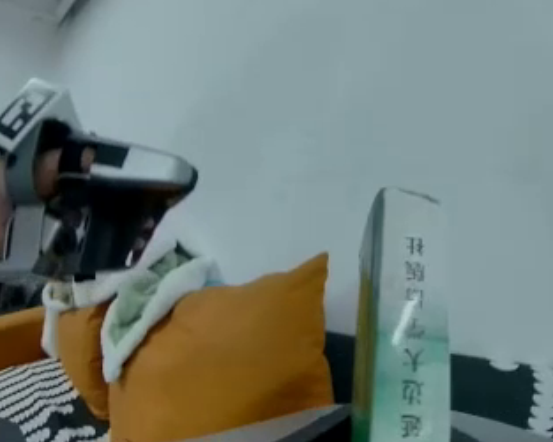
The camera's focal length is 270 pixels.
Estimate depth: the spot at (516, 216). Roughly is fine. 329 mm
In the actual world, the spot at (516, 216) is how far from the spot at (234, 117)? Roughly is fine. 678 mm
what is distance between the spot at (430, 398) and the spot at (470, 266)
Roughly is fine. 435 mm
Depth reading at the spot at (396, 22)? Roughly is fine. 484 mm
